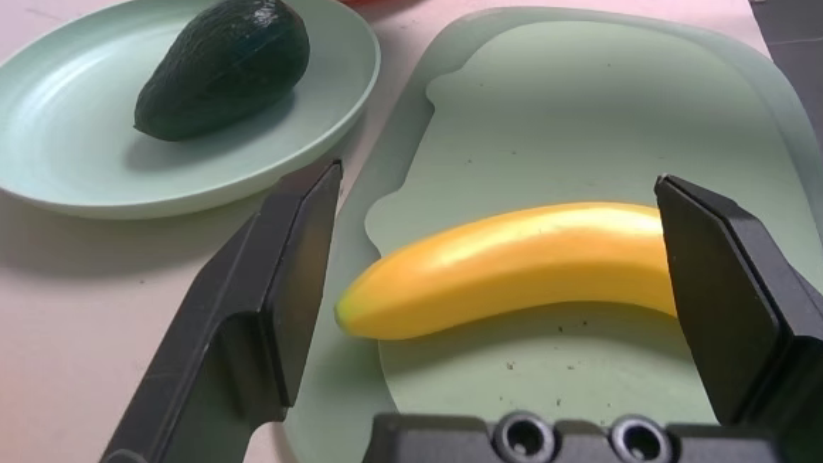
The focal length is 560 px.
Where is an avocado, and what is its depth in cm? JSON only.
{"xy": [237, 58], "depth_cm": 25.8}
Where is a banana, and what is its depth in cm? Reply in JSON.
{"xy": [589, 249], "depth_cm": 19.5}
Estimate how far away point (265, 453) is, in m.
0.176
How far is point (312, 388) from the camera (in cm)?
18.9
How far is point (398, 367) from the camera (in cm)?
19.3
